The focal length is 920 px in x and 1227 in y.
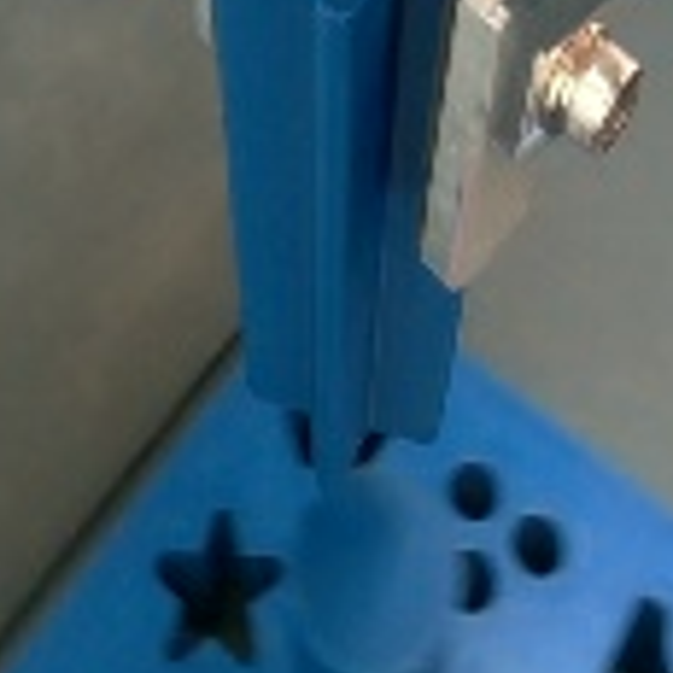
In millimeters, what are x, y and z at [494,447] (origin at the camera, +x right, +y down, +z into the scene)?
(58, 31, 345)

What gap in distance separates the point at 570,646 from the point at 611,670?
4.9 centimetres

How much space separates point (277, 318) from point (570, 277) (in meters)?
0.307

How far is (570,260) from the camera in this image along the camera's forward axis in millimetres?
451

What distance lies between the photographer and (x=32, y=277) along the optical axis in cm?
36.6

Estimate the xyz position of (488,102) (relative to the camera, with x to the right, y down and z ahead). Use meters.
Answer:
(0.018, -0.020, 0.106)

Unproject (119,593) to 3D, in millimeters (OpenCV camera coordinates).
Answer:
(-76, 67, 319)

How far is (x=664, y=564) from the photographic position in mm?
322

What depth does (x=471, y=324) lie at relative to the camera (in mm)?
433

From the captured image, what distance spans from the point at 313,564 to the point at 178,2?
25.3cm

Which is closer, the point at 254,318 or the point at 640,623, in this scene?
the point at 254,318

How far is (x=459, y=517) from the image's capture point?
331mm

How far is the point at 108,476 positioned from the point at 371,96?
29.0 cm

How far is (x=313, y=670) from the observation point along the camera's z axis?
212mm

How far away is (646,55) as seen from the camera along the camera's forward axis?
518 mm

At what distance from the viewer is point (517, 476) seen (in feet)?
1.113

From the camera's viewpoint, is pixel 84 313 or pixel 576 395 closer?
pixel 84 313

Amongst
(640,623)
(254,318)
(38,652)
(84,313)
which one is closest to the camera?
(254,318)

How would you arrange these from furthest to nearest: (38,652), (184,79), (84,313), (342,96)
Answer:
(184,79)
(84,313)
(38,652)
(342,96)

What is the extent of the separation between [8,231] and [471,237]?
28.2cm

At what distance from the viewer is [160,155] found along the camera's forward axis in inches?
15.77

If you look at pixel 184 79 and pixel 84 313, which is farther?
pixel 184 79

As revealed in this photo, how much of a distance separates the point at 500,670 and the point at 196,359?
174mm
